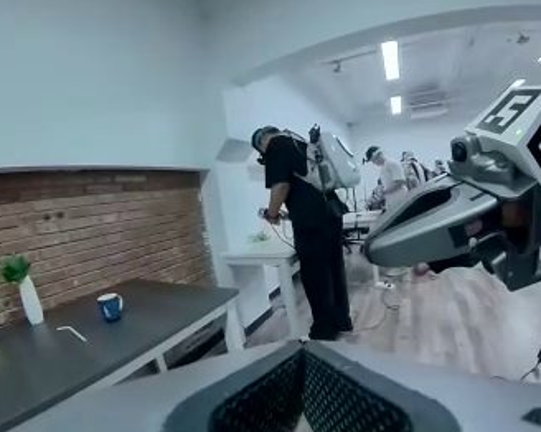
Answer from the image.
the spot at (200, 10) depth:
1.93 m
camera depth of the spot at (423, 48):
3.02 m
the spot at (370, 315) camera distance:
1.98 m
